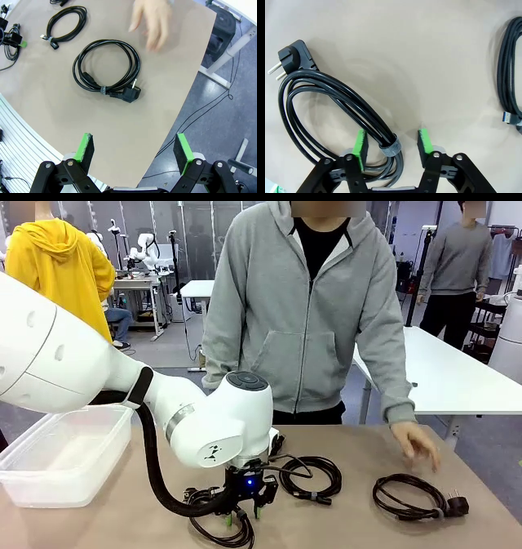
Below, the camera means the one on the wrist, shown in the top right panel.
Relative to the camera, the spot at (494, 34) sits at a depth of 12.5 cm.
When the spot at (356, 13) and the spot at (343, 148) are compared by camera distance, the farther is the spot at (343, 148).
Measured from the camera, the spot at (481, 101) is 14.6 cm away.
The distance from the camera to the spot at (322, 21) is 12.3 cm.
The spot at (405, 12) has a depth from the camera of 12.3 cm.
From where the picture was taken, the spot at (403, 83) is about 14.1 cm away.
